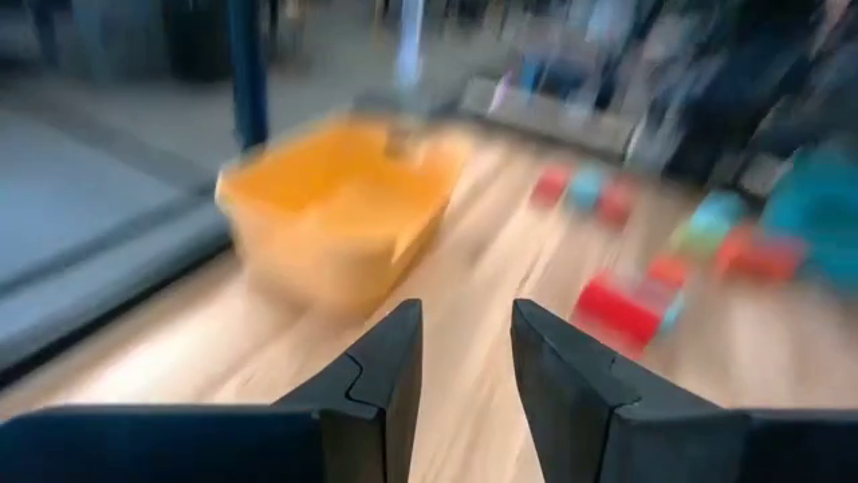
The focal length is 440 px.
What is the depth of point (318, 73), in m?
3.67
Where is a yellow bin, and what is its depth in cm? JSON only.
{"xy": [335, 205], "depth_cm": 44.6}
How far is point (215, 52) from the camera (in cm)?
289.1
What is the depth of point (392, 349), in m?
0.08
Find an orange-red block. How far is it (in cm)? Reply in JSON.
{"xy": [553, 181], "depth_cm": 53.6}
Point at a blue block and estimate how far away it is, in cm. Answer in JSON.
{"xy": [585, 187], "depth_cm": 52.7}
